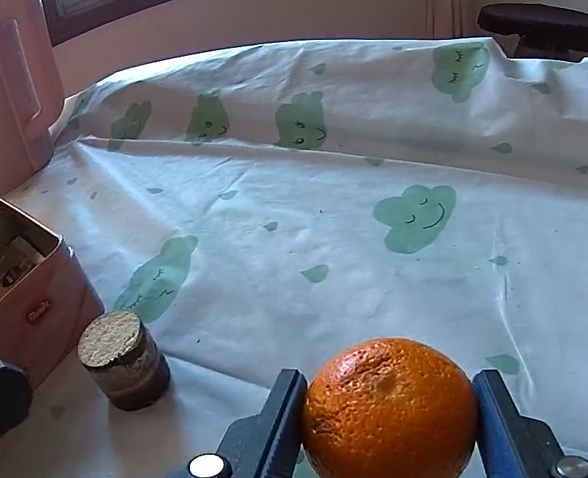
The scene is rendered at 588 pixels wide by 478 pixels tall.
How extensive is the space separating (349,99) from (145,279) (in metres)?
0.191

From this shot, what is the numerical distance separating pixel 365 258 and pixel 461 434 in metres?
0.134

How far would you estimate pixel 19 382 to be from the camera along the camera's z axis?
0.348 ft

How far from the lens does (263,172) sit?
0.313 meters

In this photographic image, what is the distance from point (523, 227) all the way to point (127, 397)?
0.692 ft

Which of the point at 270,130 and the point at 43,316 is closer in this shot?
the point at 43,316

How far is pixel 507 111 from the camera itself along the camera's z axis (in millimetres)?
261

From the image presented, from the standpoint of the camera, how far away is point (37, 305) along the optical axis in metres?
0.192

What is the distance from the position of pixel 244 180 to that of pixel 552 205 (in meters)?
0.200

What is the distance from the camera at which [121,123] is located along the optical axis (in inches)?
16.49

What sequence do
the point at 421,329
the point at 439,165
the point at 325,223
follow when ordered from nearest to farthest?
the point at 421,329
the point at 325,223
the point at 439,165

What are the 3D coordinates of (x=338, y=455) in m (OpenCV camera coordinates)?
(0.009, 0.049, 0.093)

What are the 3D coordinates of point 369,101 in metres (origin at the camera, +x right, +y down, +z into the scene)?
(0.052, -0.100, 0.310)

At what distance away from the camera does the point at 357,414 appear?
9.4 cm

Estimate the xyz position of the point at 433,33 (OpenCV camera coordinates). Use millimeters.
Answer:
(676, -1081, 2052)

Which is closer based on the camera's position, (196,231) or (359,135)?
(196,231)

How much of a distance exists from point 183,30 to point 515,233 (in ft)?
4.346

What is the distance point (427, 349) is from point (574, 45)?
6.348ft

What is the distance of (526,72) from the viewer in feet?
0.885

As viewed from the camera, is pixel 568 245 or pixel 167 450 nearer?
pixel 167 450

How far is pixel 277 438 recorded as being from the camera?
0.090m

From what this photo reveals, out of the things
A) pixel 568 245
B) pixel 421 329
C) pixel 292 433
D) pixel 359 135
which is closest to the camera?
pixel 292 433

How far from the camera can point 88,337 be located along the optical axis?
0.575ft
